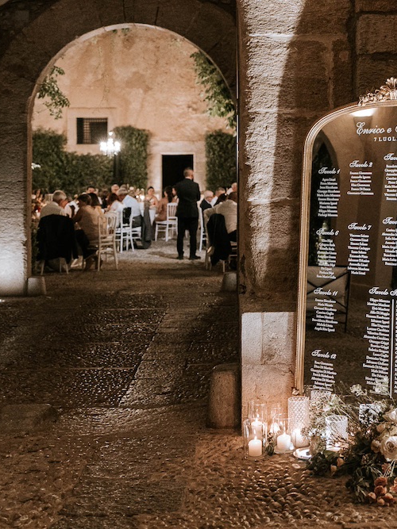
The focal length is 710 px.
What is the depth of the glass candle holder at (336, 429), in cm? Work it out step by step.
Opposite edges: (336, 414), (337, 447)
Physical span: about 13.5 cm
Apparent span = sqrt((337 - 336)^2 + (447 - 414)^2) = 33 px
Distance = focal length * physical span / apparent span = 710 * 13.5 / 33 = 290.5 cm
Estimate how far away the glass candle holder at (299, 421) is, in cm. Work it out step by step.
Opposite edges: (298, 395), (298, 448)
Physical span: about 22.6 cm
Apparent span = 448 - 395 = 53 px
Distance = focal length * physical span / apparent span = 710 * 22.6 / 53 = 302.8 cm
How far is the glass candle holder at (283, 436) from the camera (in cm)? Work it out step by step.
Opposite edges: (279, 415), (285, 453)
Physical span: about 16.5 cm
Apparent span = sqrt((285 - 279)^2 + (453 - 415)^2) = 38 px
Distance = focal length * physical span / apparent span = 710 * 16.5 / 38 = 308.3 cm
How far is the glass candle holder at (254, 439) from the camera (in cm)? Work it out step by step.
Opposite edges: (253, 418), (257, 457)
Physical span: about 16.8 cm
Apparent span = sqrt((257 - 253)^2 + (457 - 418)^2) = 39 px
Distance = focal length * physical span / apparent span = 710 * 16.8 / 39 = 305.8 cm
